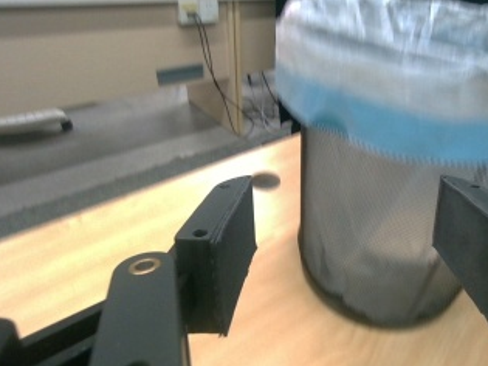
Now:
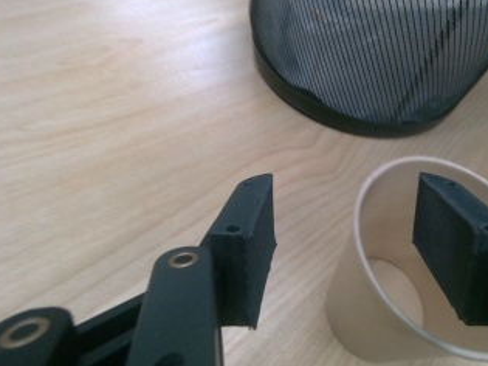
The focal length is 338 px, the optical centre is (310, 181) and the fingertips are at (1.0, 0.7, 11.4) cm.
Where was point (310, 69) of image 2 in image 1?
[344, 284]
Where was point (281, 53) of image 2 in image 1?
[321, 273]
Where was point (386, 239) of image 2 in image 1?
out of view
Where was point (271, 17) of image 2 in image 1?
[313, 251]
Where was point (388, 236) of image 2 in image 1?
out of view
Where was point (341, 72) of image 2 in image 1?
[368, 287]
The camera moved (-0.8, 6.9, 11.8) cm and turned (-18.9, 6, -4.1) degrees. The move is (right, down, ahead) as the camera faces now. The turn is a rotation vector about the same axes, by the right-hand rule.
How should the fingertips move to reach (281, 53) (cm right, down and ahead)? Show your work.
Match in image 1: (321, 273)
Lens distortion: small
Corrected for the turn = (321, 273) rotated by (18.9, -6, 4.1) degrees = (283, 159)
Parallax in y = 159 - 53 = 106 px
Pixels from centre = 159 - 181 = -22 px
Depth = (focal length × move down - pixels from centre × move ahead) / parallax = (338 × 6.9 - (-22) × 11.8) / 106 = (2332.2 - (-259.6)) / 106 = 2591.8 / 106 = 24.5 cm
Right of the camera = (x - centre x) × depth / focal length = (281 - 310) × 24.5 / 338 = -2.1 cm
Down from the camera = (y - centre y) × depth / focal length = (53 - 181) × 24.5 / 338 = -9.3 cm
From the fingertips = (right, down, depth) - fingertips = (-2.1, -9.3, 24.5) - (1.0, 0.7, 11.4) = (-3.1, -10.0, 13.1) cm
Would closing now pinch that exact spot? no
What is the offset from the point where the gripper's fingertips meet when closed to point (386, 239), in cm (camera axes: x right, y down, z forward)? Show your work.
Match in image 1: out of view, so can't triangulate
Estimated depth ≈ 18.2 cm
Right of the camera = (x - centre x) × depth / focal length = (386 - 310) × 18.2 / 338 = 4.1 cm
Down from the camera = (y - centre y) × depth / focal length = (239 - 181) × 18.2 / 338 = 3.1 cm
From the fingertips = (right, down, depth) - fingertips = (4.1, 3.1, 18.2) - (1.0, 0.7, 11.4) = (3.1, 2.4, 6.8) cm
Would closing now pinch that exact spot? no
